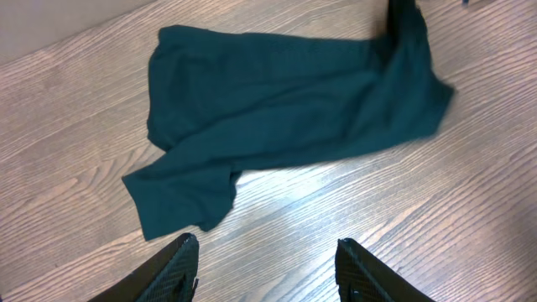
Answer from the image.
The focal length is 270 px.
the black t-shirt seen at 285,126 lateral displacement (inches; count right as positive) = 1.0
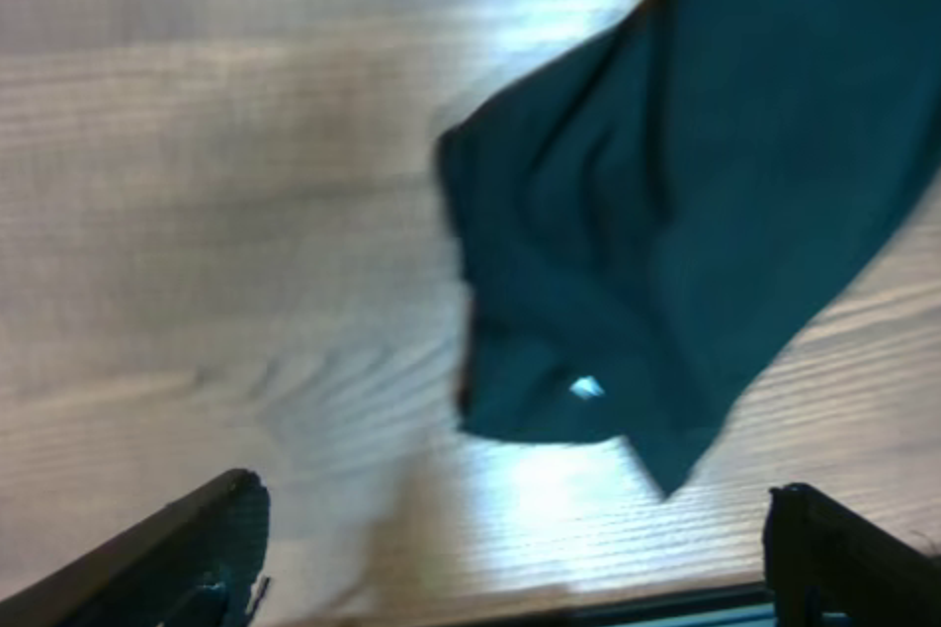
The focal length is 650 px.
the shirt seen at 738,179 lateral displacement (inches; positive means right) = 4.2
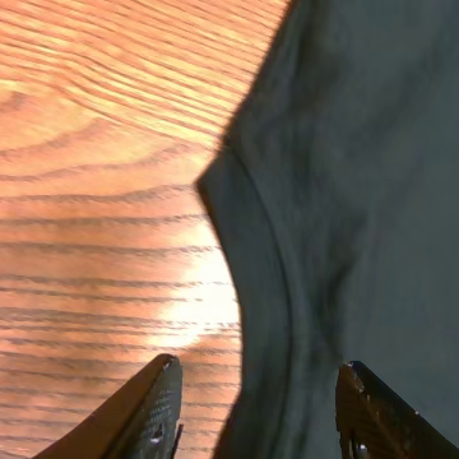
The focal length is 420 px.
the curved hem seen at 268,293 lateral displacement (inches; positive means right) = 0.1
